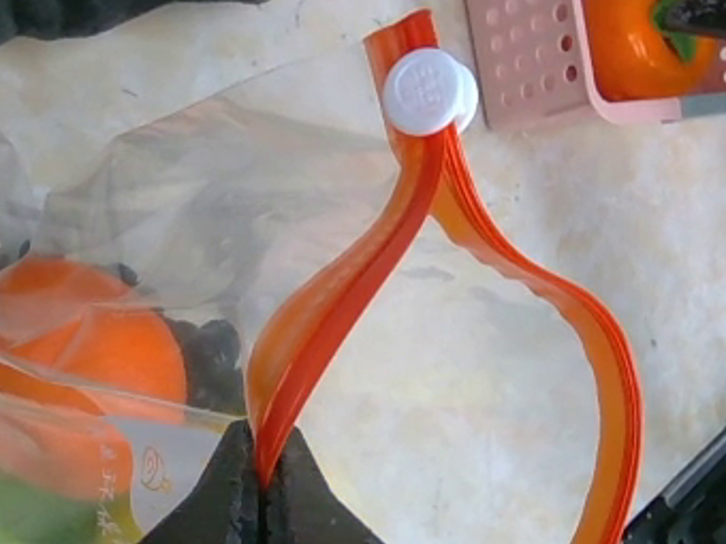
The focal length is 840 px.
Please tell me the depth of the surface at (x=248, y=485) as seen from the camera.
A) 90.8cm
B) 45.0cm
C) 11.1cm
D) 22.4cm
C
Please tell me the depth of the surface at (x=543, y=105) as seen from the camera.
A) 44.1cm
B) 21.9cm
A
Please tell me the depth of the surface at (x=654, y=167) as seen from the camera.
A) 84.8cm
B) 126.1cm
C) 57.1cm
C
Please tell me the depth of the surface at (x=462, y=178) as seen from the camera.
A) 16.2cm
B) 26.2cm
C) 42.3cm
A
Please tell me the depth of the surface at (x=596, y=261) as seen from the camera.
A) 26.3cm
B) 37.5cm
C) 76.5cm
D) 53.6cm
D
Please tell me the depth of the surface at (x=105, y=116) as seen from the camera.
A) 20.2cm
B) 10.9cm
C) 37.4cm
C
